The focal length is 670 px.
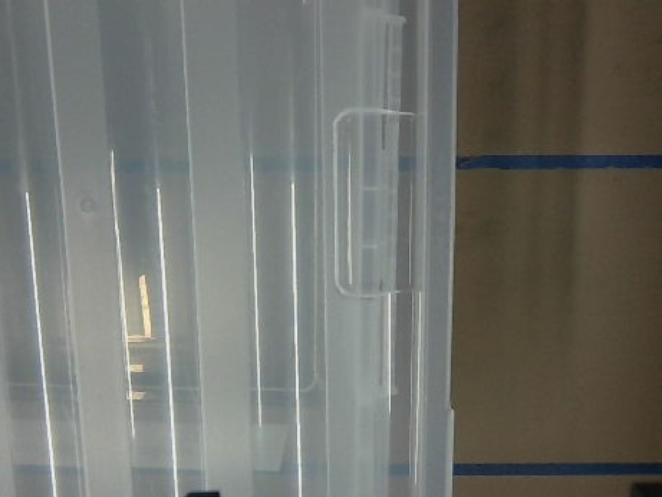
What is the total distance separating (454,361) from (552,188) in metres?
0.147

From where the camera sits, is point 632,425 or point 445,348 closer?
point 445,348

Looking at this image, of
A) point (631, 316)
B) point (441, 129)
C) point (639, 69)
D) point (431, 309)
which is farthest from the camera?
point (631, 316)

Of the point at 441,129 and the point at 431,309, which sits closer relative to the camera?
the point at 441,129

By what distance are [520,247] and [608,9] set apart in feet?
0.573

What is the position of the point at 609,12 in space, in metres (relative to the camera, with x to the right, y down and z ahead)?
(0.191, -0.162, 0.451)

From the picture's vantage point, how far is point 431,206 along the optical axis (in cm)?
30.4

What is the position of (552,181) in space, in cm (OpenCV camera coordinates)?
(15.9, -4.8, 47.3)

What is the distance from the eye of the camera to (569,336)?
1.616ft

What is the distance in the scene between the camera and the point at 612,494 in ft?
1.681

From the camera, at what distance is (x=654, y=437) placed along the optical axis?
0.502 meters

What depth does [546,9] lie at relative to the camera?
1.487ft

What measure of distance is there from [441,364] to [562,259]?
197mm

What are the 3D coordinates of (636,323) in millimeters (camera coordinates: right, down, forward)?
(229, 57, 487)

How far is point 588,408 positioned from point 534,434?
0.045 meters

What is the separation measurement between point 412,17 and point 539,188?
0.708ft

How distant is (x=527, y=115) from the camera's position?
1.531ft

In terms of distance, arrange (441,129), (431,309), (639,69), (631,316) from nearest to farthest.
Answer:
(441,129)
(431,309)
(639,69)
(631,316)

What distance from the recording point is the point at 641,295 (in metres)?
0.484

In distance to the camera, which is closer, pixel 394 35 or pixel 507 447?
pixel 394 35

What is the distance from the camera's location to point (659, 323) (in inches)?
19.15

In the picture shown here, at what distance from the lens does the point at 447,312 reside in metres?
0.324

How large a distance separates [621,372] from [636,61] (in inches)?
9.01
